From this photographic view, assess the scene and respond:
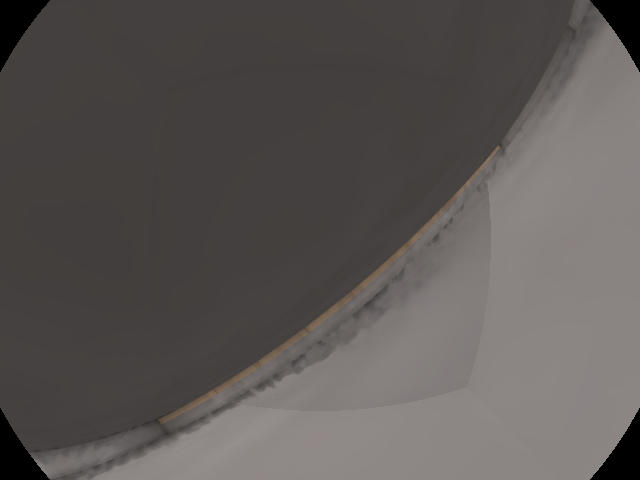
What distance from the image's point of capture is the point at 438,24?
3.37 inches

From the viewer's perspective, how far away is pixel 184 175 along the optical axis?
0.275ft

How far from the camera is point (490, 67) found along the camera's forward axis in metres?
0.19

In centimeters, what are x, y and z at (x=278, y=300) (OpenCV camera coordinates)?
(-7.4, 10.7, 37.1)

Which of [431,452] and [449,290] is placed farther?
[449,290]

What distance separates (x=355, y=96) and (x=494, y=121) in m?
0.88

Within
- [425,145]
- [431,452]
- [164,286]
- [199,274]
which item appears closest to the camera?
[431,452]

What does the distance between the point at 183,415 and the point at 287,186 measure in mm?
2068

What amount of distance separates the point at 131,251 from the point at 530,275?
223 mm

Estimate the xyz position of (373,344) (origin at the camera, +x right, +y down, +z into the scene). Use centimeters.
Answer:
(7.4, 14.4, 27.1)

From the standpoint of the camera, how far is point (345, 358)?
31.6 cm

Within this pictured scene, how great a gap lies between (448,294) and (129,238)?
0.27 metres

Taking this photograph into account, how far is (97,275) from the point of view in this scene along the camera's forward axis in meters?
0.07

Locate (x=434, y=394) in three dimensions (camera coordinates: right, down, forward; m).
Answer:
(0.055, 0.074, 0.076)

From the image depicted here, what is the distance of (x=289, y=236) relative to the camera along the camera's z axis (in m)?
0.21

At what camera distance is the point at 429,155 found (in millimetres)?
313

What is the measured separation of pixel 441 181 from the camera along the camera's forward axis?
24.59 inches

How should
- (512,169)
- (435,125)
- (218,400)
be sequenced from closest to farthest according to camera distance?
(435,125), (512,169), (218,400)

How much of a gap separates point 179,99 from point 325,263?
35.0 cm

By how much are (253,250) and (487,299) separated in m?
0.19

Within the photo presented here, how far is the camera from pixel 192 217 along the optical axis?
0.11 metres

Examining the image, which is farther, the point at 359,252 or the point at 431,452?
the point at 359,252

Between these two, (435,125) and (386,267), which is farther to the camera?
(386,267)
